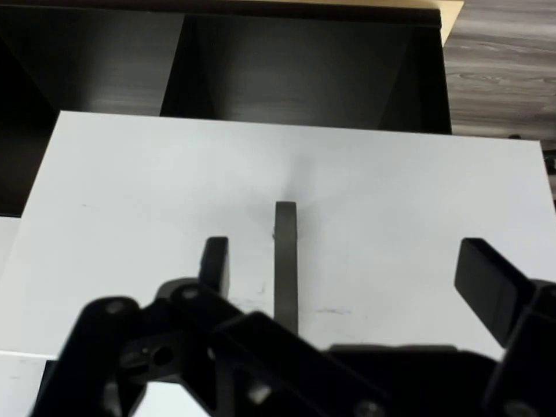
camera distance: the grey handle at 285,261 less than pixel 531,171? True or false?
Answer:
true
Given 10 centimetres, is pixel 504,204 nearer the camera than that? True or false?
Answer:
false
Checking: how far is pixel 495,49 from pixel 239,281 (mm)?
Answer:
2005 millimetres
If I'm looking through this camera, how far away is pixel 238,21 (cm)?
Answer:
65.4 centimetres or so.
